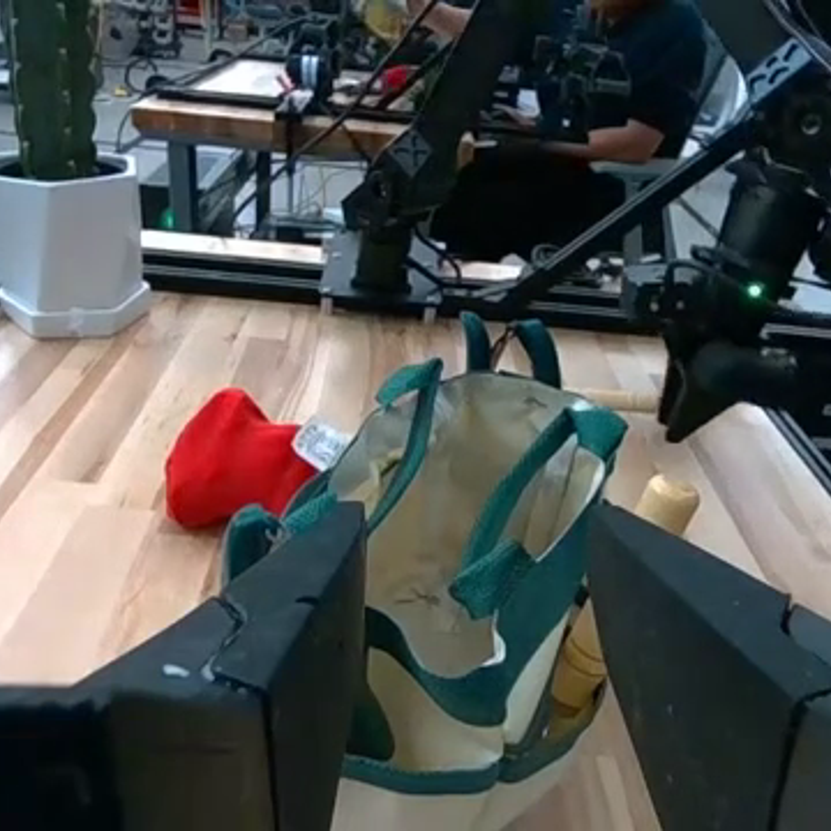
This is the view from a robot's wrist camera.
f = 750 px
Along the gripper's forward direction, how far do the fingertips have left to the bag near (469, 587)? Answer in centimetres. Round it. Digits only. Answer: 11
